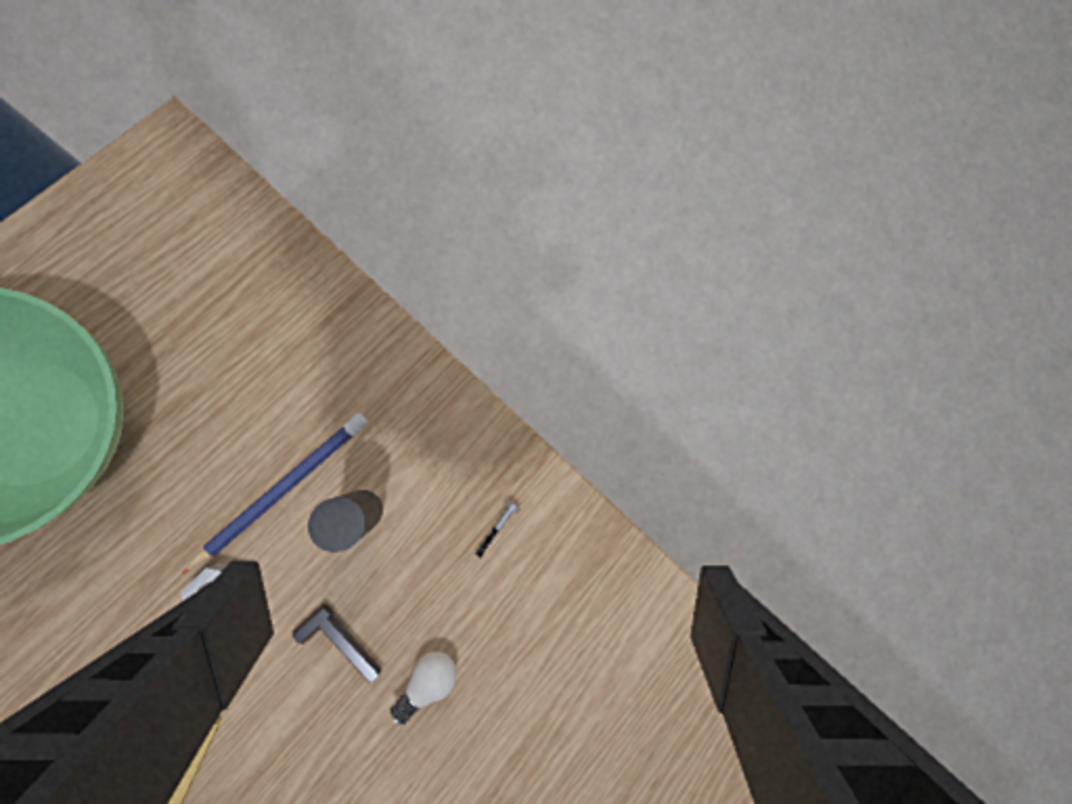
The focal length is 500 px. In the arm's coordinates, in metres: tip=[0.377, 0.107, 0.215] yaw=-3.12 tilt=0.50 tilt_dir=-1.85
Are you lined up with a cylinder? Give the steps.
Cylinder: at (344, 520)
Where the gripper would land: (461, 515)
Offset right in the image ≈ -0.052 m
Offset up in the image ≈ 0.005 m
Image right, in the arm's axes = (cos(yaw), sin(yaw)) = (cos(-3.12), sin(-3.12)) = (-1.000, -0.022)
Image up, in the arm's axes = (-sin(yaw), cos(yaw)) = (0.022, -1.000)
Move = offset right * image right + offset up * image up = -0.052 * (-1.000, -0.022) + 0.005 * (0.022, -1.000) = (0.052, -0.004) m
New position = tip + move = (0.377, 0.107) + (0.052, -0.004) = (0.429, 0.103) m
Distance to move = sqrt(0.052^2 + (-0.004)^2) = 0.052 m
Lined up (within 0.02 m)? 0.052 >= 0.02, so no
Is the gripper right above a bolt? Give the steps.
Bolt: at (497, 526)
Where the gripper would land: (461, 515)
Offset right in the image ≈ 0.020 m
Offset up in the image ≈ -0.005 m
Image right, in the arm's axes = (cos(yaw), sin(yaw)) = (cos(-3.12), sin(-3.12)) = (-1.000, -0.022)
Image up, in the arm's axes = (-sin(yaw), cos(yaw)) = (0.022, -1.000)
Move = offset right * image right + offset up * image up = 0.020 * (-1.000, -0.022) + (-0.005) * (0.022, -1.000) = (-0.020, 0.005) m
New position = tip + move = (0.377, 0.107) + (-0.020, 0.005) = (0.357, 0.112) m
Distance to move = sqrt((-0.020)^2 + 0.005^2) = 0.021 m
Lined up (within 0.02 m)? 0.021 >= 0.02, so no
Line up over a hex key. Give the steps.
Hex key: at (338, 639)
Where the gripper would land: (461, 515)
Offset right in the image ≈ -0.061 m
Offset up in the image ≈ -0.062 m
Image right, in the arm's axes = (cos(yaw), sin(yaw)) = (cos(-3.12), sin(-3.12)) = (-1.000, -0.022)
Image up, in the arm's axes = (-sin(yaw), cos(yaw)) = (0.022, -1.000)
Move = offset right * image right + offset up * image up = -0.061 * (-1.000, -0.022) + (-0.062) * (0.022, -1.000) = (0.060, 0.063) m
New position = tip + move = (0.377, 0.107) + (0.060, 0.063) = (0.437, 0.170) m
Distance to move = sqrt(0.060^2 + 0.063^2) = 0.087 m
Lined up before moving (within 0.02 m)? 0.087 >= 0.02, so no
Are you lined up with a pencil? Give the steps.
Pencil: at (277, 490)
Where the gripper would land: (461, 515)
Offset right in the image ≈ -0.097 m
Offset up in the image ≈ 0.014 m
Image right, in the arm's axes = (cos(yaw), sin(yaw)) = (cos(-3.12), sin(-3.12)) = (-1.000, -0.022)
Image up, in the arm's axes = (-sin(yaw), cos(yaw)) = (0.022, -1.000)
Move = offset right * image right + offset up * image up = -0.097 * (-1.000, -0.022) + 0.014 * (0.022, -1.000) = (0.097, -0.012) m
New position = tip + move = (0.377, 0.107) + (0.097, -0.012) = (0.474, 0.095) m
Distance to move = sqrt(0.097^2 + (-0.012)^2) = 0.098 m
Lined up (within 0.02 m)? 0.098 >= 0.02, so no
